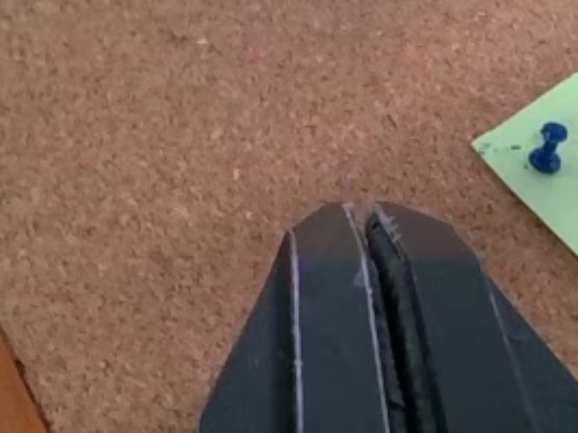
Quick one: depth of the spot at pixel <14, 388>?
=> The spot at pixel <14, 388> sits about 17.8 cm away.
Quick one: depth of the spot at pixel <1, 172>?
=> The spot at pixel <1, 172> sits about 20.8 cm away.
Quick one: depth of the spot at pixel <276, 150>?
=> The spot at pixel <276, 150> sits about 21.0 cm away.
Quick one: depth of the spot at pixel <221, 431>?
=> The spot at pixel <221, 431> sits about 6.6 cm away.
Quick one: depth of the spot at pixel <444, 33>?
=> The spot at pixel <444, 33> sits about 22.9 cm away.
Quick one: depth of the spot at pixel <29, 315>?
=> The spot at pixel <29, 315> sits about 18.7 cm away.
